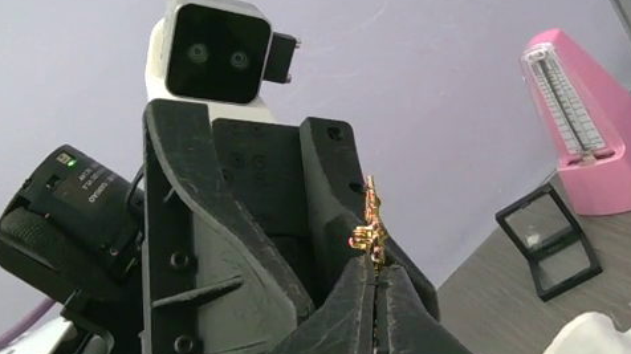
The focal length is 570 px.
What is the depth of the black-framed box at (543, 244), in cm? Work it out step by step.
Actual size ≈ 7.0 cm
Edge pixels: (523, 256), (578, 225)
Size in pixels = √((578 - 523)² + (256 - 225)²) = 63 px
Distance from the camera = focal length · actual size / size in pixels = 570 · 7.0 / 63 = 63.3 cm
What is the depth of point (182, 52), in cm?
24.4
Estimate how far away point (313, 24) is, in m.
0.684
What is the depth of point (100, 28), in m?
0.607
